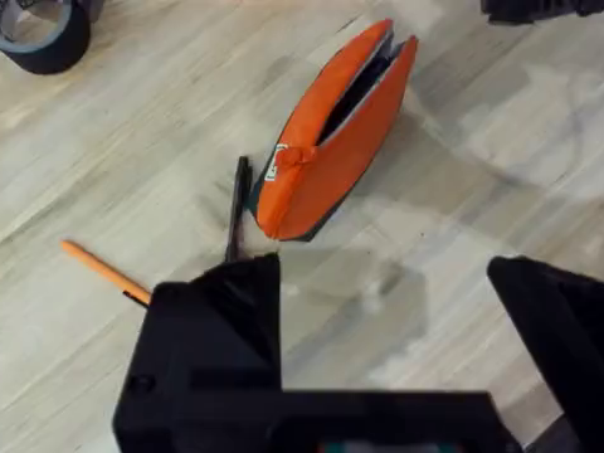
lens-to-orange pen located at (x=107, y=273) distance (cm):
46
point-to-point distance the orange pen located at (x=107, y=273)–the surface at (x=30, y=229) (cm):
9
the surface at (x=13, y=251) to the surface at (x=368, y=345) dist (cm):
38
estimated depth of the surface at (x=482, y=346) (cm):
47
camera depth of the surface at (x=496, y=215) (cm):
49
